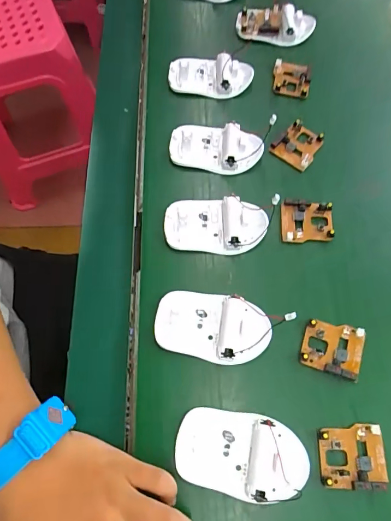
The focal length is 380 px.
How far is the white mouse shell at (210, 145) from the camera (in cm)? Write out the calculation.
Edge pixels: (168, 147), (264, 147)
Real size ≈ 10.2 cm
Apparent size = 264 − 168 = 96 px
Depth = focal length × real size / apparent size = 380 × 10.2 / 96 = 40.4 cm
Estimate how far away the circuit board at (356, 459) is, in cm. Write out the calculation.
Edge pixels: (318, 457), (385, 457)
Real size ≈ 5.1 cm
Apparent size = 385 − 318 = 67 px
Depth = focal length × real size / apparent size = 380 × 5.1 / 67 = 28.9 cm
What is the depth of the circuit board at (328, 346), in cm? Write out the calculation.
Edge pixels: (301, 342), (362, 355)
Real size ≈ 5.3 cm
Apparent size = √((362 − 301)² + (355 − 342)²) = 62 px
Depth = focal length × real size / apparent size = 380 × 5.3 / 62 = 32.5 cm
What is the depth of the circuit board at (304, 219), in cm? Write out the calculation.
Edge pixels: (280, 222), (332, 222)
Real size ≈ 5.2 cm
Apparent size = 332 − 280 = 52 px
Depth = focal length × real size / apparent size = 380 × 5.2 / 52 = 38.0 cm
